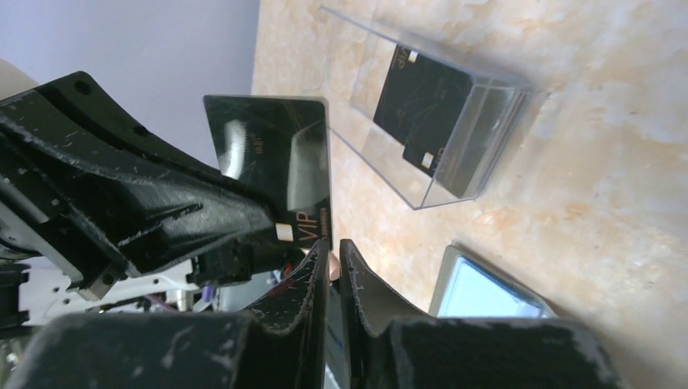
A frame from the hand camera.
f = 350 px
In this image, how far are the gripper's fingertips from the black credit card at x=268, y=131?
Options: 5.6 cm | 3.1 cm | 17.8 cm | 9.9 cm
5.6 cm
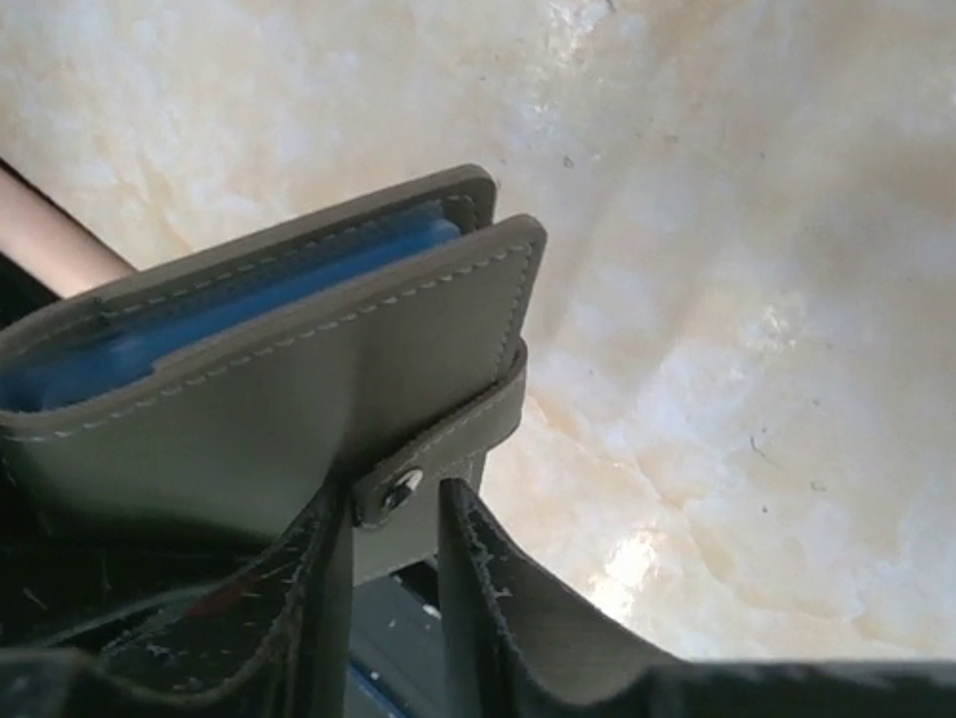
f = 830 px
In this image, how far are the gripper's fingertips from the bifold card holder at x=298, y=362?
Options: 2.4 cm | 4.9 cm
4.9 cm
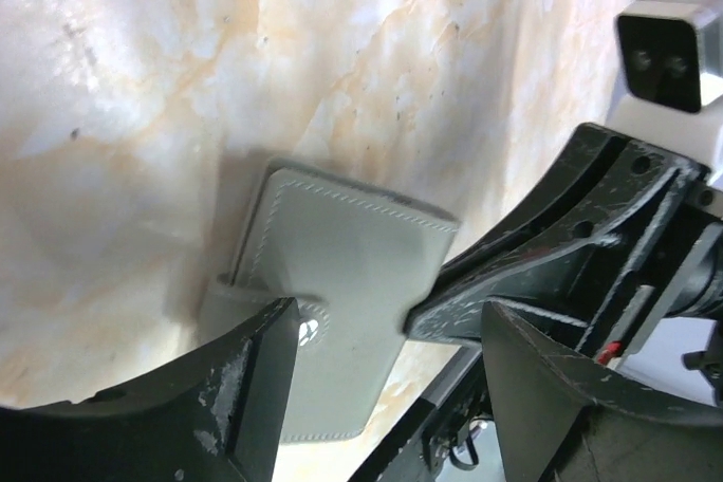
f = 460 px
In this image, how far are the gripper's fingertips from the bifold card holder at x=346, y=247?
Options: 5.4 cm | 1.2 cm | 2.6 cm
2.6 cm
